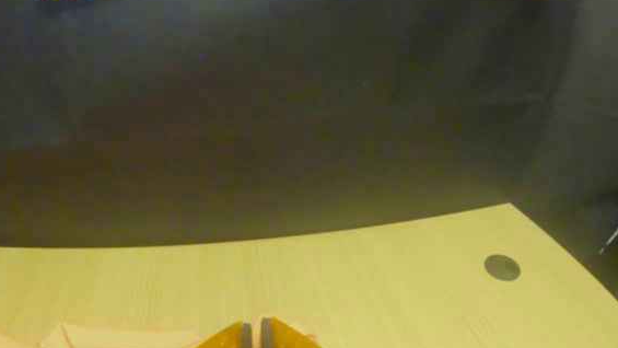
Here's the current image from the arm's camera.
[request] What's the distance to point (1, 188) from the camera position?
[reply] About 306 mm
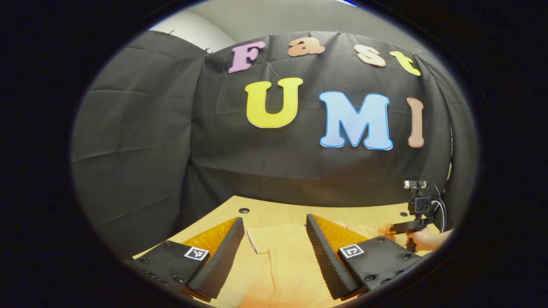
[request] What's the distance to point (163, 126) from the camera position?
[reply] About 722 mm
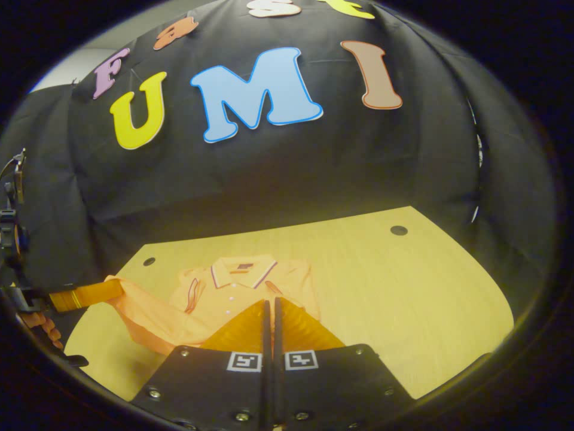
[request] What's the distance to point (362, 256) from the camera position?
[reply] About 441 mm
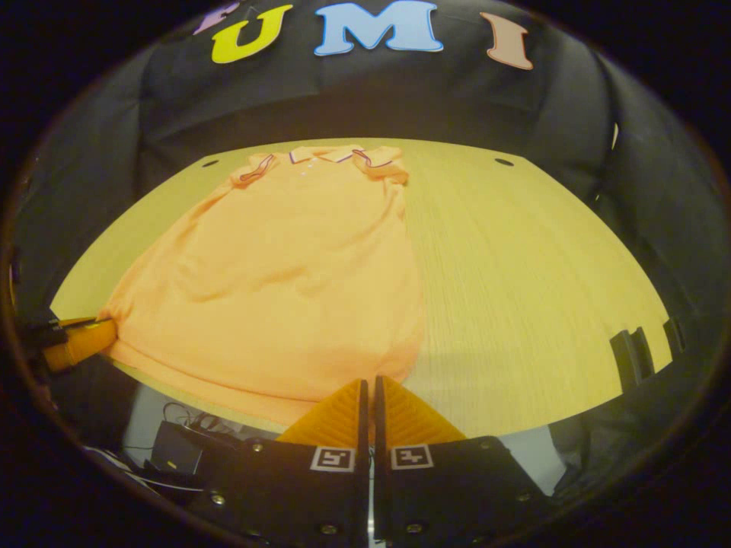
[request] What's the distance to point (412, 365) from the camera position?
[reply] About 155 mm
